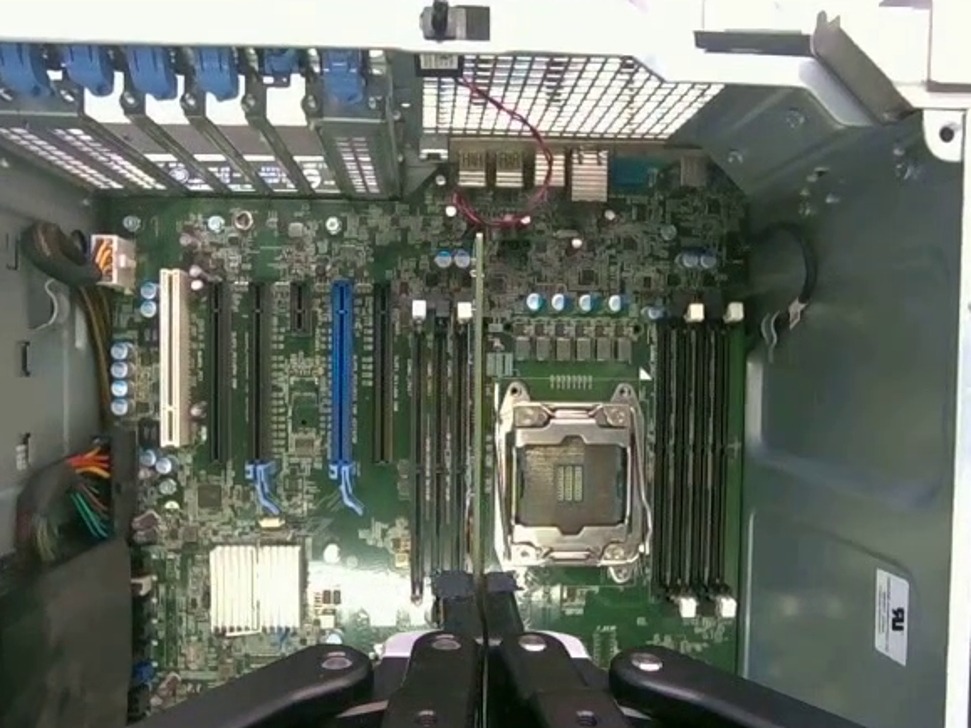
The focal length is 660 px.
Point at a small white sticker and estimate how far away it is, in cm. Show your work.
Position in the image: (891, 611)
Edges: (890, 658), (892, 572)
Span in pixels = √((892 - 890)² + (658 - 572)²) = 86 px
True span ≈ 3.1 cm
Distance from the camera = focal length × true span / span in pixels = 660 × 3.1 / 86 = 23.8 cm
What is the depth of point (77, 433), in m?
0.310
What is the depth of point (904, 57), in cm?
19.1
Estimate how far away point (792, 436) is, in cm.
30.2
